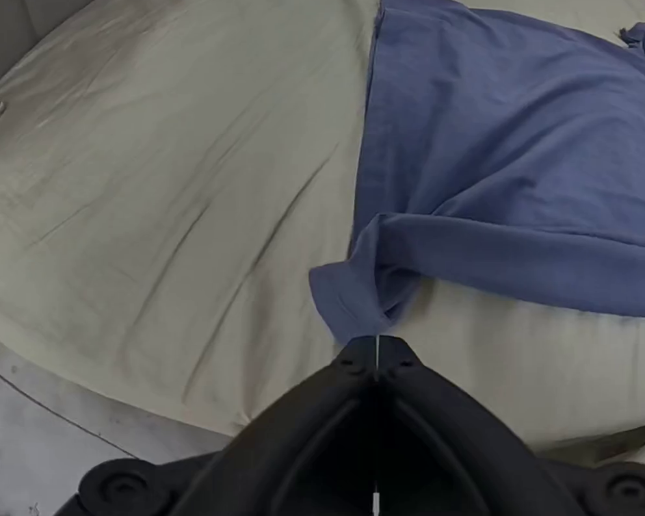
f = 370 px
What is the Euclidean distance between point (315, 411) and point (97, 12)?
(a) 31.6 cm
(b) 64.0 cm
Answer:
b
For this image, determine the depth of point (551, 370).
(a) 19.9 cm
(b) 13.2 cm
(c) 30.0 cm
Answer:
a
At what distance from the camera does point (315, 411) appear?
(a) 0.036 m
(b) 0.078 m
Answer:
b
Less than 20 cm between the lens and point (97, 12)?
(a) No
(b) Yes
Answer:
a
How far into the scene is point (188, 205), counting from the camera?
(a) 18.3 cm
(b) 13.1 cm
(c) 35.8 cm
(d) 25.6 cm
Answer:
d
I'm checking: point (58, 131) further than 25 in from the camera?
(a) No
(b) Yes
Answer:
a
